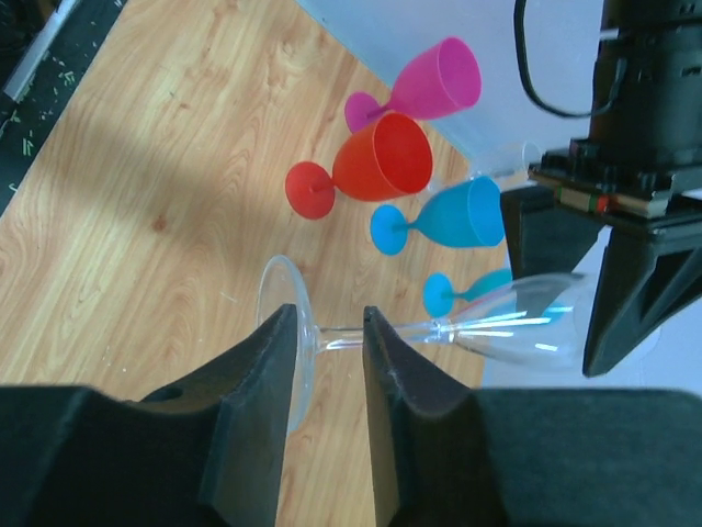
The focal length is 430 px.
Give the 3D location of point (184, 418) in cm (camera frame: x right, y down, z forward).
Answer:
(-1.7, 1.7, 4.5)

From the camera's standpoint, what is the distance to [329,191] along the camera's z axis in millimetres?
566

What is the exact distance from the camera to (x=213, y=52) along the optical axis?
0.48 m

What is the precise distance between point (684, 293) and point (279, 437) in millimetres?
203

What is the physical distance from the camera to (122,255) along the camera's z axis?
407mm

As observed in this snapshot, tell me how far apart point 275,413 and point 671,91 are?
20.4 centimetres

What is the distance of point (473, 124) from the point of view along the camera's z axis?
773 millimetres

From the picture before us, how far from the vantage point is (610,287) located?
7.56 inches

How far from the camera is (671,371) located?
1.844 ft

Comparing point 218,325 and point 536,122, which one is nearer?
point 218,325

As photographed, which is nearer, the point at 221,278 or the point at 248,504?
the point at 248,504

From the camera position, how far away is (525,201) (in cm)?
24.3

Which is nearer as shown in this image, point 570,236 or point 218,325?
point 570,236

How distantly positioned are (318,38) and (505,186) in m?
0.32

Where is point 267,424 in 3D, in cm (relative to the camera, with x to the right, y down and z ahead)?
(-1.7, 3.4, 8.8)

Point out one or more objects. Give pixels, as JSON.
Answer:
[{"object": "stem", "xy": [342, 335]}]

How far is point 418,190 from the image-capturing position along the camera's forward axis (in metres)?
0.43

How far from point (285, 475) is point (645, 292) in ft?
1.45
